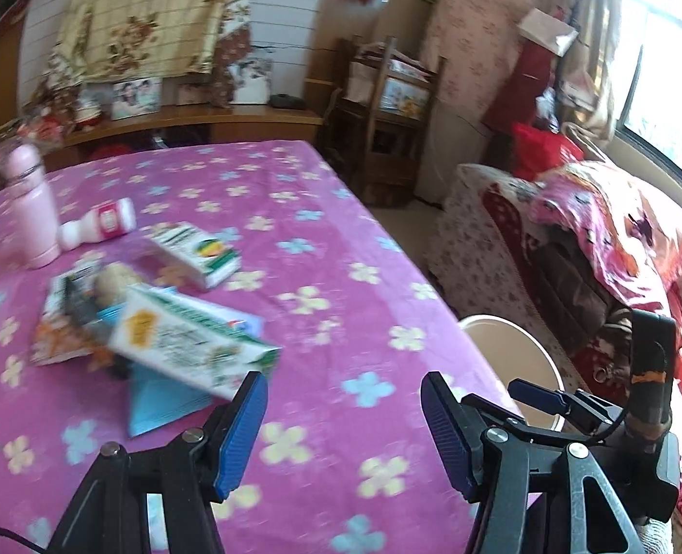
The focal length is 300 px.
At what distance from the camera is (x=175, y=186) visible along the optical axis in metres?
0.46

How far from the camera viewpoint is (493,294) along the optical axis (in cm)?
84.1

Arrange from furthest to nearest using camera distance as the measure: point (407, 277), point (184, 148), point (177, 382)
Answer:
point (184, 148), point (407, 277), point (177, 382)

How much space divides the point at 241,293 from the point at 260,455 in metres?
0.17

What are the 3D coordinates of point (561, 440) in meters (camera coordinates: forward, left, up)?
(0.111, -0.122, -0.087)

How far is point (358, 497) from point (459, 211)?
96.7cm

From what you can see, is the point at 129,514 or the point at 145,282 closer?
the point at 129,514

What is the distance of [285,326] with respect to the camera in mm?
285

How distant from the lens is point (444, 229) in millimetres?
1050

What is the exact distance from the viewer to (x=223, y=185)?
1.610ft

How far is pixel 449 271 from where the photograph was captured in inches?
41.45

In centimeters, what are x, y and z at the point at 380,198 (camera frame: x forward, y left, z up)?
(155.6, -21.2, 42.4)

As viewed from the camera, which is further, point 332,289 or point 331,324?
point 332,289

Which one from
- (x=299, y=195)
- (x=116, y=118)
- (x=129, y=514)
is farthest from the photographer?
(x=116, y=118)

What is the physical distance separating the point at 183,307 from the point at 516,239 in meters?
0.83

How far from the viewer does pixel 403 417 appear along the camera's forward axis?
0.23m

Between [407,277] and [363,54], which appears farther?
[363,54]

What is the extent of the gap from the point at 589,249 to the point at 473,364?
0.56 metres

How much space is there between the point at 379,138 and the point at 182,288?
1429 millimetres

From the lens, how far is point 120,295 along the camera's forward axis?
0.22 meters

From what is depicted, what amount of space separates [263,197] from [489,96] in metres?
1.57

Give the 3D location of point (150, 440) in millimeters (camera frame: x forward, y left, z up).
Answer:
(167, 146, -121)

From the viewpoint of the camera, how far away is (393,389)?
256 mm
